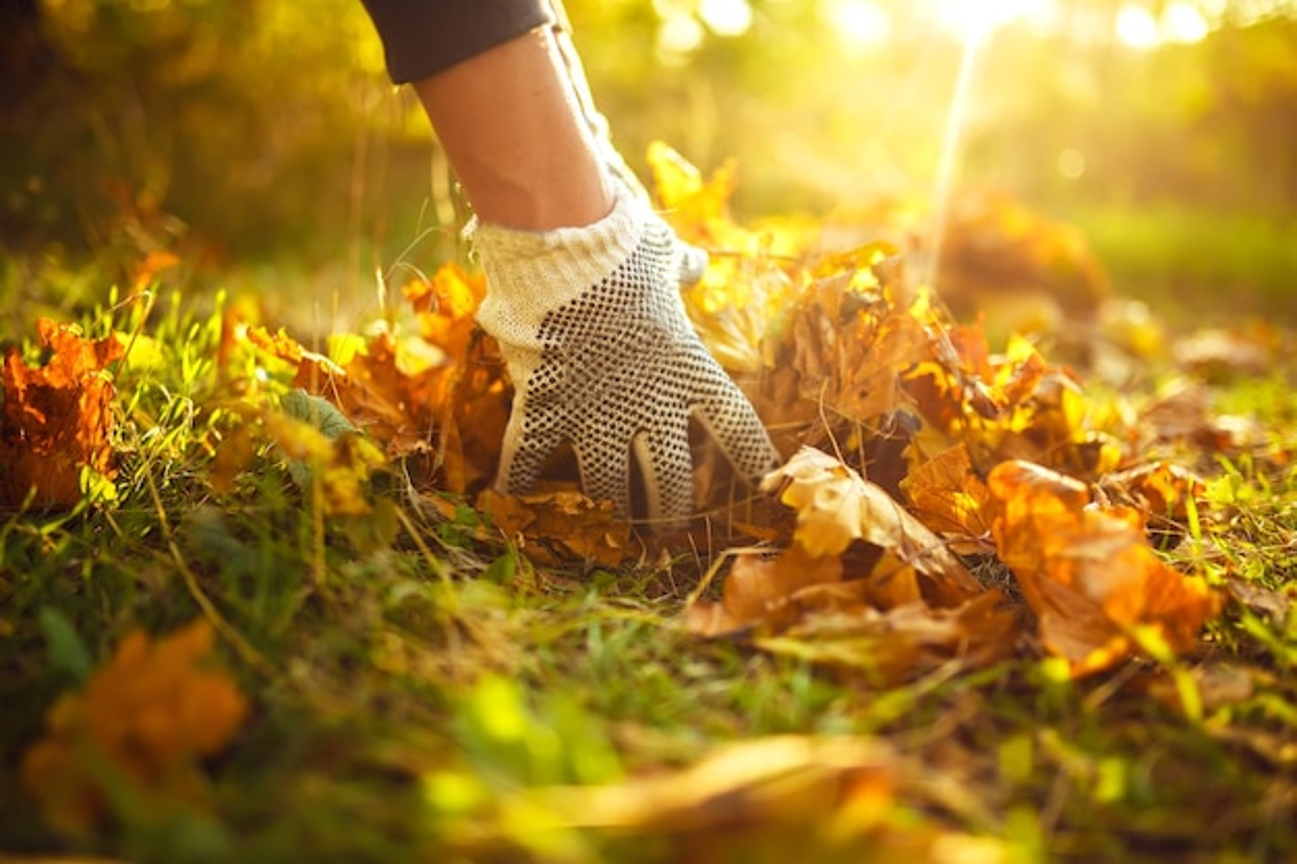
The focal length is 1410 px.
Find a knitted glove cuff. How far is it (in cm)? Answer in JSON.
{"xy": [550, 266], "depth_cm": 73.7}
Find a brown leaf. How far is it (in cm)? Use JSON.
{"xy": [900, 637], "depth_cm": 60.9}
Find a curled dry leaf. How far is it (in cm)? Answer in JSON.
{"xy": [744, 790], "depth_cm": 46.5}
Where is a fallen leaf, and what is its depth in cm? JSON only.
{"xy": [1088, 570], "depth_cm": 61.8}
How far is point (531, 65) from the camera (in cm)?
71.4
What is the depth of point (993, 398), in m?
0.824
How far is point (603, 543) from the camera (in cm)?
75.9
